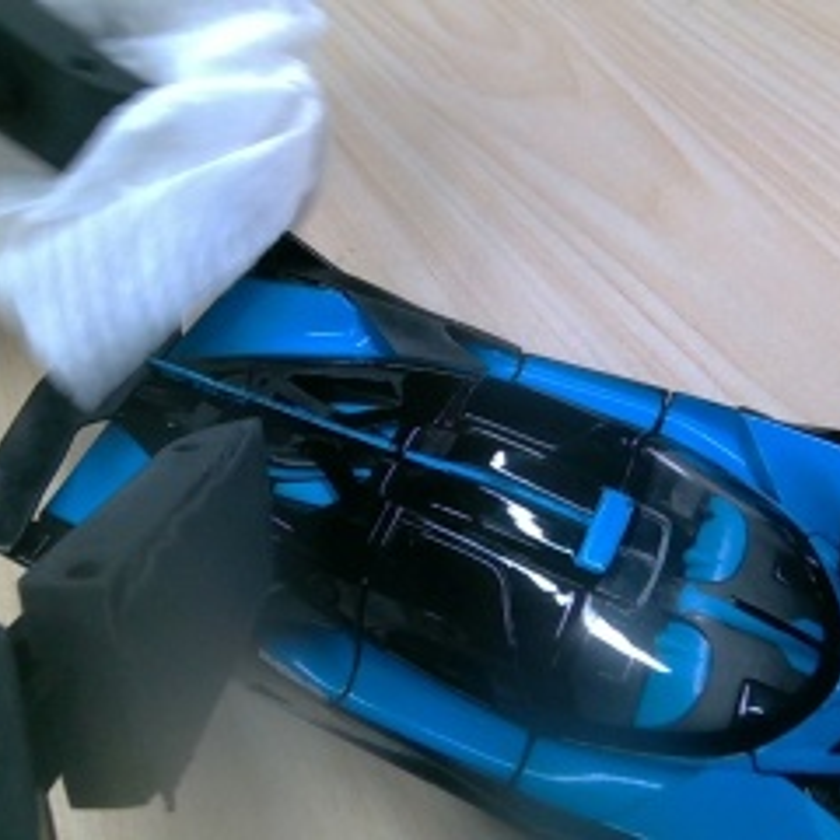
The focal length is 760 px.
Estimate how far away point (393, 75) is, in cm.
21.8
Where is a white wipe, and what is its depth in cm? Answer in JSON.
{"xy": [113, 239], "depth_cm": 11.0}
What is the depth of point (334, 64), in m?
0.224
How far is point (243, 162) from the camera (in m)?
0.117
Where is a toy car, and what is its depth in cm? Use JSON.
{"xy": [558, 617], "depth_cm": 9.3}
